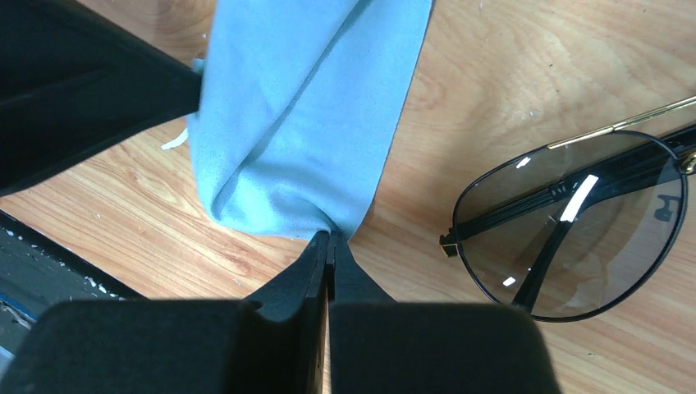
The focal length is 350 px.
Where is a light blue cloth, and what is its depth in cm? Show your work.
Position in the image: (310, 65)
Endpoints: (203, 82), (394, 130)
Size in the image = √((394 − 203)² + (130 − 82)²) = 197 px
True size ≈ 7.5 cm
Depth = focal length × true size / size in the image = 350 × 7.5 / 197 = 13.3 cm
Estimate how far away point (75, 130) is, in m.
0.113
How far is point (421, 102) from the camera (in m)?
0.124
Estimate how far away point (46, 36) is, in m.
0.097
